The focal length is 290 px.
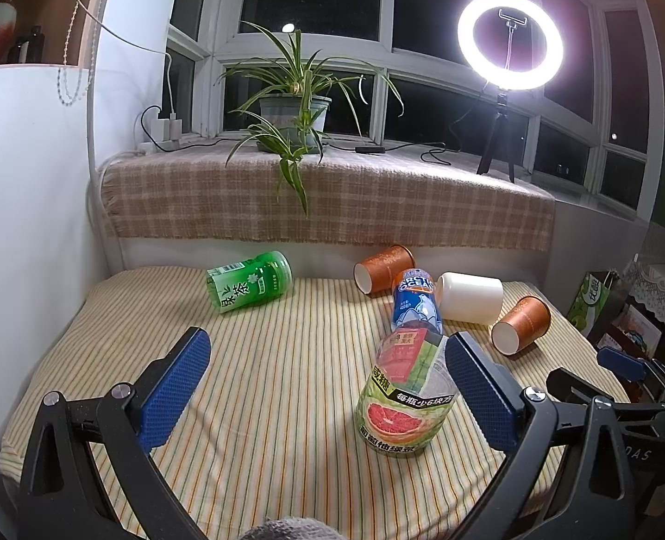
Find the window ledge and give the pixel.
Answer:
[324, 199]

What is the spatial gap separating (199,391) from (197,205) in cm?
29.8

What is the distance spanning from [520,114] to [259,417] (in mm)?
1718

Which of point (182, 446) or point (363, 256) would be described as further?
point (363, 256)

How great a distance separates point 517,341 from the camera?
1.048 ft

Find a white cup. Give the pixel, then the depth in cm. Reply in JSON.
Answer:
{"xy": [470, 298], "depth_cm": 37.8}

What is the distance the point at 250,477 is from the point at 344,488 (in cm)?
8.0

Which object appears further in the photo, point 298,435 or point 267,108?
point 267,108

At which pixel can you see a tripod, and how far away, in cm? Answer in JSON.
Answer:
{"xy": [501, 119], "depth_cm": 49.9}

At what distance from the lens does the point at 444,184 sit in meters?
0.45

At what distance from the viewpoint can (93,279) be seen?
1.344ft

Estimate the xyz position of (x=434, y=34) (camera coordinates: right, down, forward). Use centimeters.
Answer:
(48.0, -105.5, 90.2)

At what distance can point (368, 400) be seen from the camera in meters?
0.22

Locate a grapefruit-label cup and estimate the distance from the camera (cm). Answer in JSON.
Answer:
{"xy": [405, 398], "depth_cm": 19.1}

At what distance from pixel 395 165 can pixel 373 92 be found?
0.81 meters

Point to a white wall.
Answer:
[19, 236]

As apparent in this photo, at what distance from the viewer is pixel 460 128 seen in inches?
45.58

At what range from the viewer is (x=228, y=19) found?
2.521ft

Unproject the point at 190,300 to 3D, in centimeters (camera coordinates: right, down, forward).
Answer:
(-21.7, 4.9, 39.7)

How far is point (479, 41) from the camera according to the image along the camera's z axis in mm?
429

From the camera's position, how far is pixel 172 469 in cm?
17.7

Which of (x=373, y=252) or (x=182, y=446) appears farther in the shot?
(x=373, y=252)

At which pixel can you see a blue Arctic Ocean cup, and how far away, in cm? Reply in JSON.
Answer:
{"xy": [417, 304], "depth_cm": 33.5}
